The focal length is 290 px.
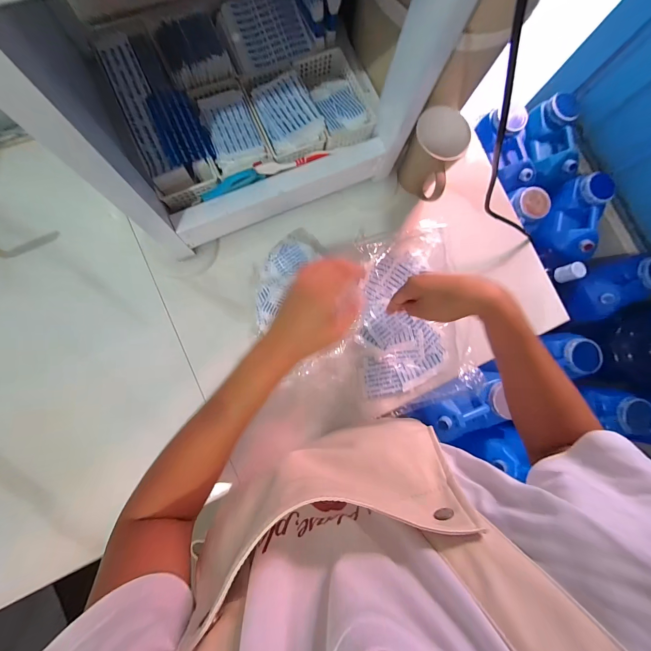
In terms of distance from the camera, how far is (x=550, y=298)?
1.665 ft

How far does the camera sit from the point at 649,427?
3.482ft

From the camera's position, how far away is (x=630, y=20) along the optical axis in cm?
96.7

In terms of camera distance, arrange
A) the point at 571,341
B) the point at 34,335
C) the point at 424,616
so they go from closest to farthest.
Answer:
the point at 424,616
the point at 34,335
the point at 571,341

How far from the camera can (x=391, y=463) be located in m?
0.25

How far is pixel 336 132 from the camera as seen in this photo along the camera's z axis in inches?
15.56

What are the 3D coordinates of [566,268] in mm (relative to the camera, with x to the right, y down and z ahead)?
(828, -197, 988)

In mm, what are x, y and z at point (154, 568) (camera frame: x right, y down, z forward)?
(-142, 202, 239)

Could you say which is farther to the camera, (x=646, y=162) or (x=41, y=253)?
(x=646, y=162)

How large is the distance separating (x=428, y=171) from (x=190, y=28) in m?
0.36

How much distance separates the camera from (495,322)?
30.2 centimetres

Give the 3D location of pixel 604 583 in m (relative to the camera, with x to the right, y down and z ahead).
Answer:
(0.134, 0.124, 0.139)

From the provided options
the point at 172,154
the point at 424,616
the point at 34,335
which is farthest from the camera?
the point at 34,335

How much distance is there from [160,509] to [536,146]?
1582 millimetres

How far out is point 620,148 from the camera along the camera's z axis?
1127 millimetres

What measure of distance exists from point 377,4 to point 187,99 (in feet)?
0.84

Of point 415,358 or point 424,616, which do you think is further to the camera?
point 415,358

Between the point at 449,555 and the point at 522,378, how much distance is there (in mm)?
210

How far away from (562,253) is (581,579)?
4.161ft

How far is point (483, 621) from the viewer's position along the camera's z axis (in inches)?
5.59

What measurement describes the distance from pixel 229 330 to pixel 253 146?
256 mm

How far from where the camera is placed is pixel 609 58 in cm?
104.0

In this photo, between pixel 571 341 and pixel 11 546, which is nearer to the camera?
pixel 11 546
